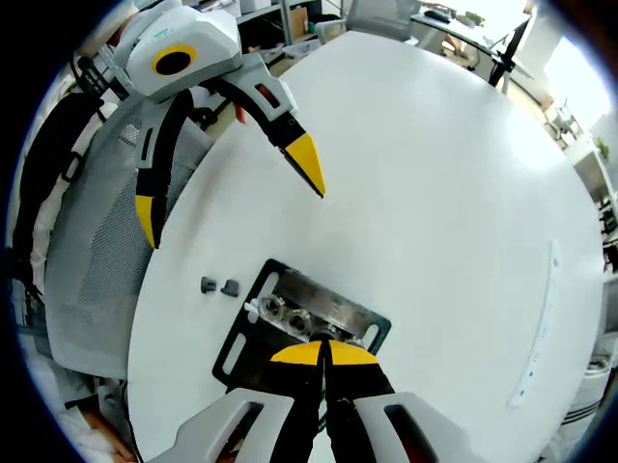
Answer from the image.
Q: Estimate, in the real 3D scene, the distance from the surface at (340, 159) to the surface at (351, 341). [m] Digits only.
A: 0.196
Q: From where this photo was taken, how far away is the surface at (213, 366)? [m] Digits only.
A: 0.177
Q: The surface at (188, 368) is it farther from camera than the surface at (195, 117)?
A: No.
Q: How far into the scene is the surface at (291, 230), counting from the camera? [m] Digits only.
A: 0.212
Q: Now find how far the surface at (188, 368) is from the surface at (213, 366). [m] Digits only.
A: 0.047
